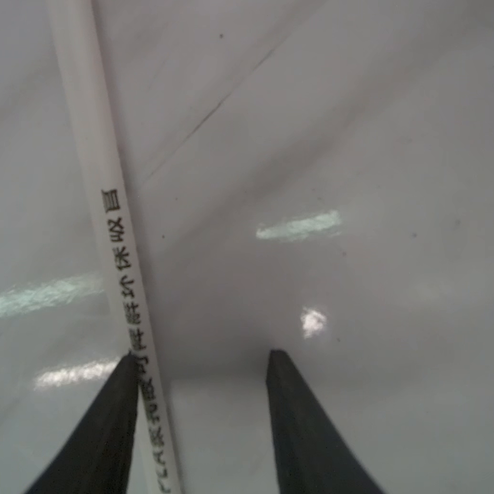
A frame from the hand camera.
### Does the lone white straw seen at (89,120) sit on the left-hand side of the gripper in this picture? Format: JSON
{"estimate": true}

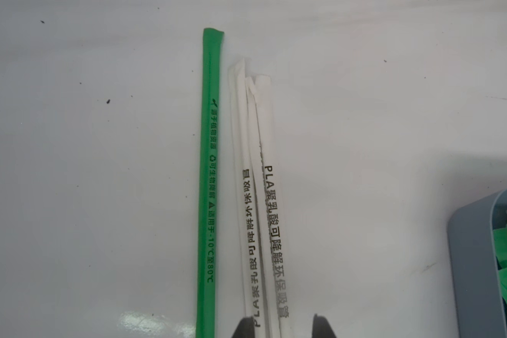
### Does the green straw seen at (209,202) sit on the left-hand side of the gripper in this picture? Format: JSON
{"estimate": true}

